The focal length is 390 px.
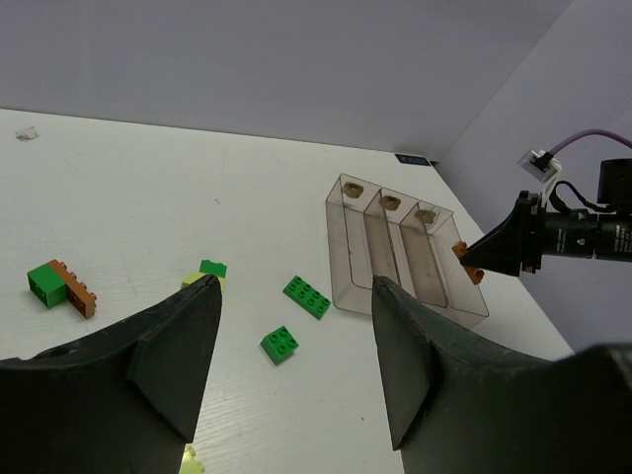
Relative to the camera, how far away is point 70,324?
0.394m

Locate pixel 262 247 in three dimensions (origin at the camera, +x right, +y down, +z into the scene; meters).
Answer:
(-0.067, 0.010, 0.567)

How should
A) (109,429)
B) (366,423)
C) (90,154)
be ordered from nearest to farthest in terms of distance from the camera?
(109,429) → (366,423) → (90,154)

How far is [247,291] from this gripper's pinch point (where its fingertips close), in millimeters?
369

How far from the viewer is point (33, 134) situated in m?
0.525

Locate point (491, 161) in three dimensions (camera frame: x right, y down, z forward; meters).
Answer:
(0.428, -0.186, 0.902)

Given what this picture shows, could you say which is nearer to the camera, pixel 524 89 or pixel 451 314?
pixel 451 314

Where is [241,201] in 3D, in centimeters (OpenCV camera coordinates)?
(-10.5, -6.1, 60.9)

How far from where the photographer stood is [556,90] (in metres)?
0.779

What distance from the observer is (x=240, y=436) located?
1.288 feet

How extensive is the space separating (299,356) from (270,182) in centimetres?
31.5

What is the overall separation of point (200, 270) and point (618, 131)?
76.5 cm

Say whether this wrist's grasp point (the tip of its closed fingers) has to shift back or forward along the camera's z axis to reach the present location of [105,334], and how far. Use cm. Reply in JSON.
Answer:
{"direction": "back", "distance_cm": 6.0}

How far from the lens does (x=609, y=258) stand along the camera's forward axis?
0.459 metres

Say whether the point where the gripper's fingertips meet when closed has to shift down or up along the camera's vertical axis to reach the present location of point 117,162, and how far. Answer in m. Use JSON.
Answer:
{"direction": "up", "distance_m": 0.130}

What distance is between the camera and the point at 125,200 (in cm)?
51.9

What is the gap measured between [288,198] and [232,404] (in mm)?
353

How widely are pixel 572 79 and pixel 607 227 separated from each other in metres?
0.461

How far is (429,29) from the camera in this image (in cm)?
68.5

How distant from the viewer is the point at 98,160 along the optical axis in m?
0.544

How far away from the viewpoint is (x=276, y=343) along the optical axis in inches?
17.96

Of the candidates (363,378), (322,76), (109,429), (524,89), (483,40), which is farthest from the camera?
(524,89)

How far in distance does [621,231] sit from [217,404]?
49.3 cm

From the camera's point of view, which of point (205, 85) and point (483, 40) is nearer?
point (205, 85)

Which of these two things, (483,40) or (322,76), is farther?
(483,40)

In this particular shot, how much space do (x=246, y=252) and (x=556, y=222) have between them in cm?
40.4

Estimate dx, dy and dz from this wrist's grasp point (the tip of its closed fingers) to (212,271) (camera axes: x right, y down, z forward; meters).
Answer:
(-0.111, 0.020, 0.320)
